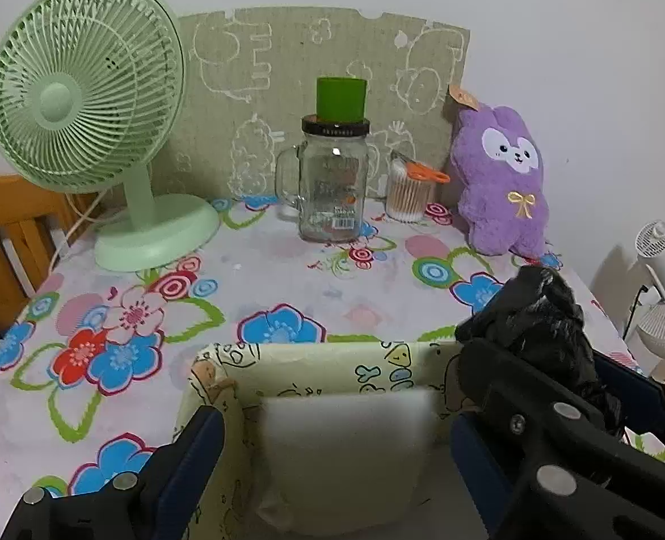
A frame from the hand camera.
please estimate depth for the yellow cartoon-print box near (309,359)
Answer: about 14.2 centimeters
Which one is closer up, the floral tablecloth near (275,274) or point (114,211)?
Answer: the floral tablecloth near (275,274)
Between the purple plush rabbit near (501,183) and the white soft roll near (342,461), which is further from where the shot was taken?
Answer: the purple plush rabbit
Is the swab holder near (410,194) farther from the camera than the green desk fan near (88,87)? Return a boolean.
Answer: true
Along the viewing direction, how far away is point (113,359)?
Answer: about 24.7 centimeters
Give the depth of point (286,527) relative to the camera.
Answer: about 14.7 centimeters
